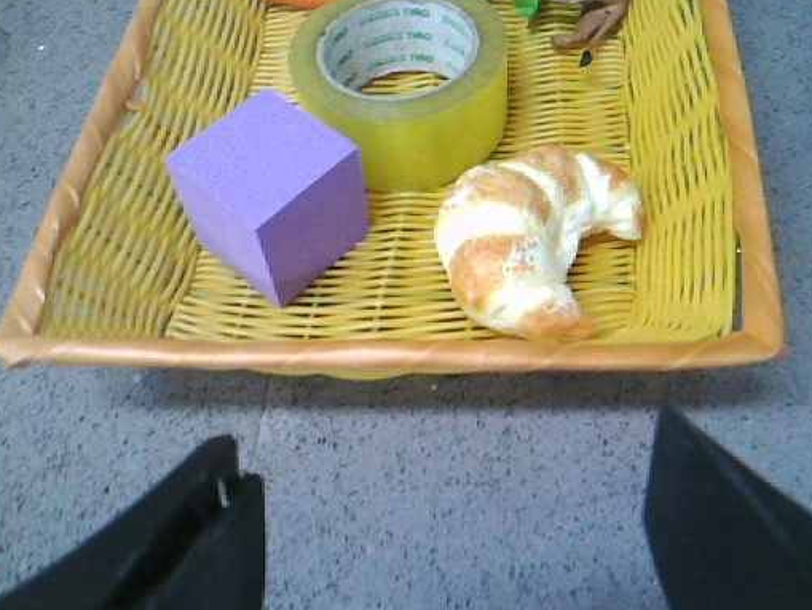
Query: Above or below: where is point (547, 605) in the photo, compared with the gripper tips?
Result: In the photo, point (547, 605) is below the gripper tips.
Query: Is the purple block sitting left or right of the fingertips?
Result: Left for the purple block.
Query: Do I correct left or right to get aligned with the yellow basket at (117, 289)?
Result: Left, that's it.
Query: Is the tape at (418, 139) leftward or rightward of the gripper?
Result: For the tape at (418, 139), it's left.
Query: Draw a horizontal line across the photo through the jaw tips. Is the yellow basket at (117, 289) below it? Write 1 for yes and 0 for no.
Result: 0.
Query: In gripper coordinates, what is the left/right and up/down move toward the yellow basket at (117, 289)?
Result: Shift 13.7 centimetres to the left and 5.2 centimetres down.
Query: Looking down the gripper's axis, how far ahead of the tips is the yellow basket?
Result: 20.9 centimetres in the pointing direction.
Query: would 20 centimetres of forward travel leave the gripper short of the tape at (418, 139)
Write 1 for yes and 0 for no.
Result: 1
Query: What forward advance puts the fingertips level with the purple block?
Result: Roughly 21.7 centimetres ahead of the tips.
